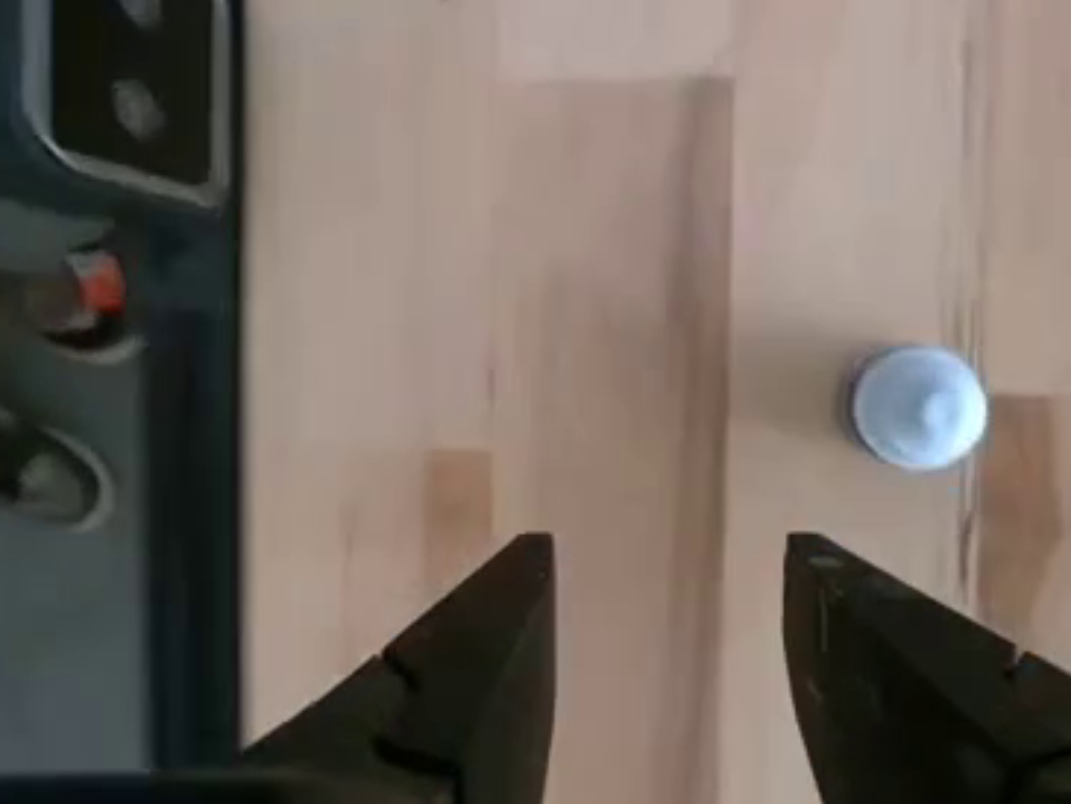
The real width of the white cap is roughly 2 centimeters.
The white cap lies at roughly 14 centimeters from the camera.
